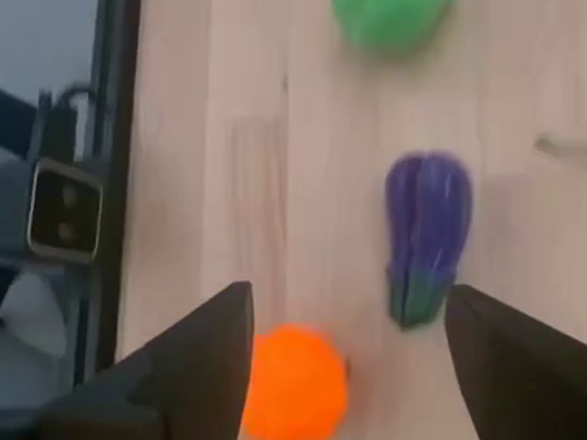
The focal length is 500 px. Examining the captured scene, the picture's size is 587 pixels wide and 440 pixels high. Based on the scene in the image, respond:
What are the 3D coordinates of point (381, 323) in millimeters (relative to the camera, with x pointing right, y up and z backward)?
(41, -47, -228)

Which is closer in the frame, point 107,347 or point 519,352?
point 519,352

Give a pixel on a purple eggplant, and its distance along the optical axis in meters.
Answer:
(426, 257), 0.201 meters

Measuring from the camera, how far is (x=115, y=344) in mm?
271

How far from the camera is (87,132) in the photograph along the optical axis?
11.46 inches

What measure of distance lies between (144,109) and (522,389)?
26.7cm

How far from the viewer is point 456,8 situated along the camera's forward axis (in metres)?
0.249

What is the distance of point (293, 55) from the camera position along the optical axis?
0.889 ft

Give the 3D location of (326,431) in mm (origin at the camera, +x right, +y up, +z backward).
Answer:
(13, -85, -199)

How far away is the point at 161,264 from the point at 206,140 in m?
0.071

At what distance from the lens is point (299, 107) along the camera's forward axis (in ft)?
0.865

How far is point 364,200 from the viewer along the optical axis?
0.243 metres

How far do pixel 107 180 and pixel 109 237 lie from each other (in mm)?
32

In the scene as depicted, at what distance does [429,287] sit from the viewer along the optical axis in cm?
20.0

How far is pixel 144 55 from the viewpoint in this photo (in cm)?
30.2

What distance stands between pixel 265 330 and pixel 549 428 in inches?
7.33

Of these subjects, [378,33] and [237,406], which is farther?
[378,33]

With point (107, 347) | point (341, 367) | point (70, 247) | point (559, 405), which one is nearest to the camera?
point (559, 405)
